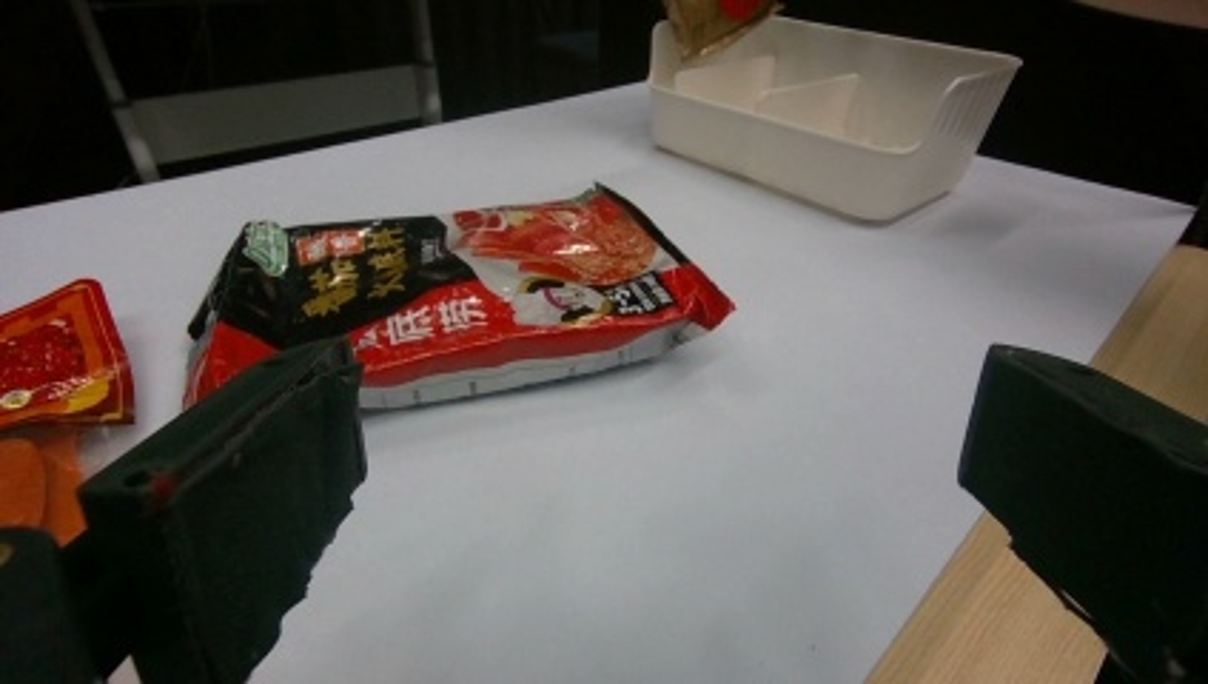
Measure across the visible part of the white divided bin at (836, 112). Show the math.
True size ≈ 23.2 cm
Edges: (653, 91), (979, 144)
Size in the image = √((979 − 653)² + (144 − 91)²) = 330 px
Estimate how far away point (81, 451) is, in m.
0.22
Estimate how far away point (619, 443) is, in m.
0.24
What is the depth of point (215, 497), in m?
0.06
